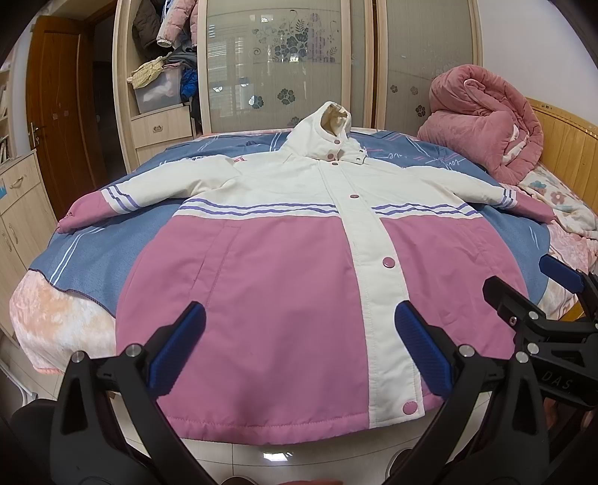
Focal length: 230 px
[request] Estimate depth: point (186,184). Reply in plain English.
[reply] In camera coordinates, point (186,184) has a depth of 0.355 metres.
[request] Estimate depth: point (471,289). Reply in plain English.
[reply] In camera coordinates, point (471,289) has a depth of 0.217 metres.
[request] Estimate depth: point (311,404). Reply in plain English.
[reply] In camera coordinates, point (311,404) has a depth of 0.142 metres.
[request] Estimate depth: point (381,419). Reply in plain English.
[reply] In camera coordinates, point (381,419) has a depth of 0.137 metres.
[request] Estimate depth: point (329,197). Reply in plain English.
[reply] In camera coordinates, point (329,197) has a depth of 0.374 metres.
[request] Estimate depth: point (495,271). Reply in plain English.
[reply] In camera coordinates, point (495,271) has a depth of 0.230 metres.
